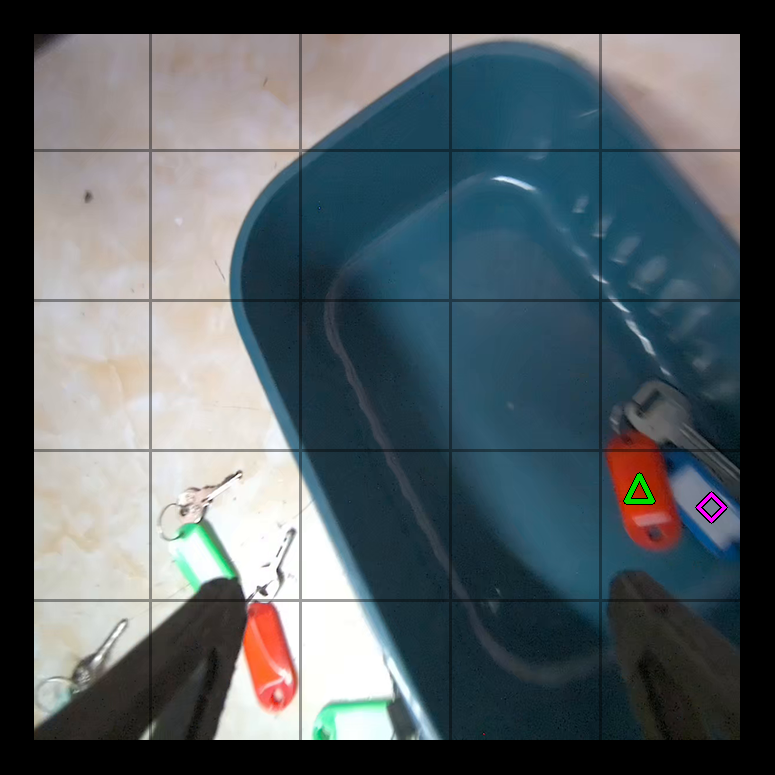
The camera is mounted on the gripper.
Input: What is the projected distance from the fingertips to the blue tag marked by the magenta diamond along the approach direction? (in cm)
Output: 7.0 cm.
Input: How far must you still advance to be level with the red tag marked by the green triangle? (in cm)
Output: 7.4 cm.
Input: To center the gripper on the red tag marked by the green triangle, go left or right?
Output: Right.
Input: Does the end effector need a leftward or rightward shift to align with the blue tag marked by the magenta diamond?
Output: Right.
